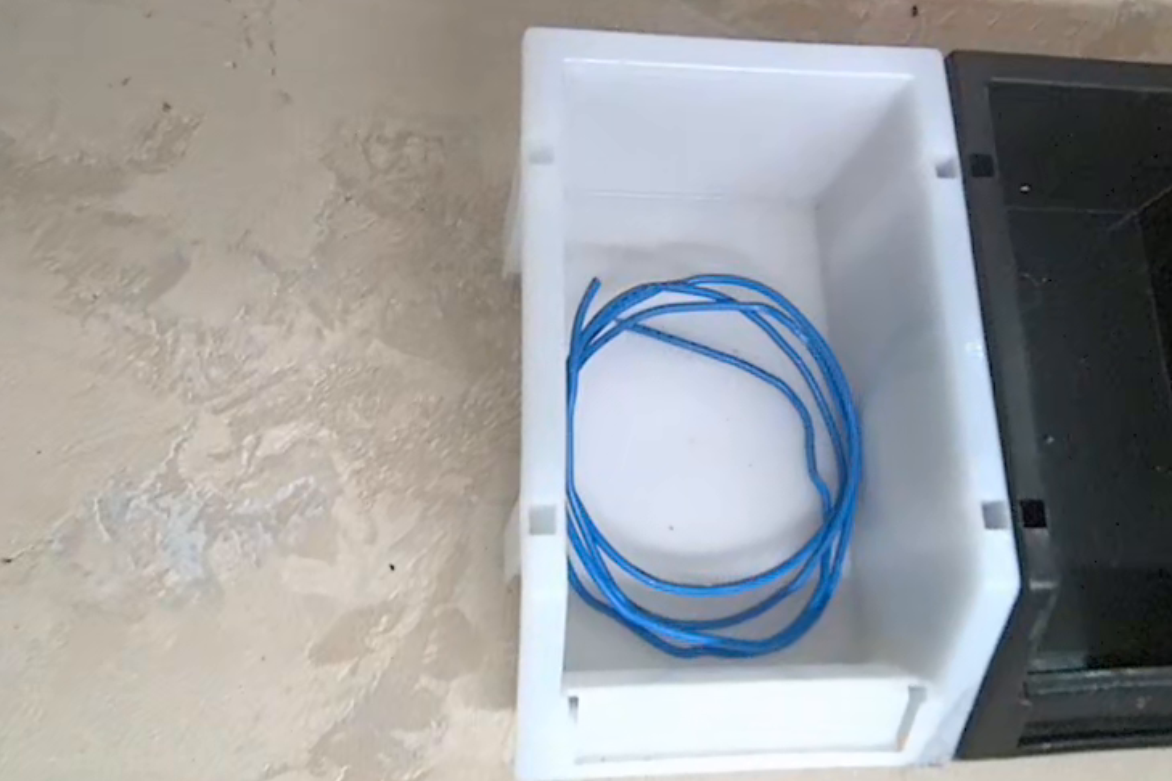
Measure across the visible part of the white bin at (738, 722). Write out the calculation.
Real span ≈ 12.2 cm
Edge pixels: (521, 403), (991, 403)
Span in pixels = 991 − 521 = 470 px
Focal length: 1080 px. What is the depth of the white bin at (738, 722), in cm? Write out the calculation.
Distance from the camera = focal length × real span / span in pixels = 1080 × 12.2 / 470 = 28.0 cm
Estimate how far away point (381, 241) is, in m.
0.352
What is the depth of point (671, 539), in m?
0.333
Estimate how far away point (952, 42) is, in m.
0.407
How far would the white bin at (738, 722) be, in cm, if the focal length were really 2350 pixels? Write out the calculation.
Distance from the camera = focal length × real span / span in pixels = 2350 × 12.2 / 470 = 61.0 cm
